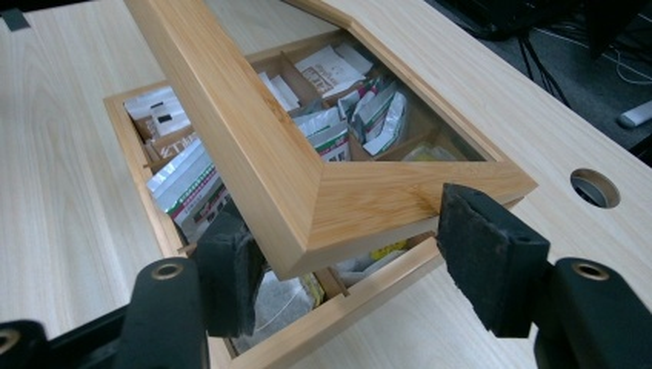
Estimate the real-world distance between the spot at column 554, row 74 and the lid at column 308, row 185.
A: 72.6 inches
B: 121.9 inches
A
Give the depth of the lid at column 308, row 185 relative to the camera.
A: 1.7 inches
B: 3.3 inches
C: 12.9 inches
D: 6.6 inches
B
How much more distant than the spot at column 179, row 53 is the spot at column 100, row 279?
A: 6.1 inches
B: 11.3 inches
A
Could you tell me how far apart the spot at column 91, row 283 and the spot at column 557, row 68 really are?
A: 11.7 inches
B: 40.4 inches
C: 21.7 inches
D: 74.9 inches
D
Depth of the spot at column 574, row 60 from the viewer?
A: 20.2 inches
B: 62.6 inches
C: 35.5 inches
B
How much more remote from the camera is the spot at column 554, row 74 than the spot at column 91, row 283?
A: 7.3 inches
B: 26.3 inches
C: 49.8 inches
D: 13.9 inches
C
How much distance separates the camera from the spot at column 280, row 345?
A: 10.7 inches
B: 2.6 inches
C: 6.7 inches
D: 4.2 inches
C
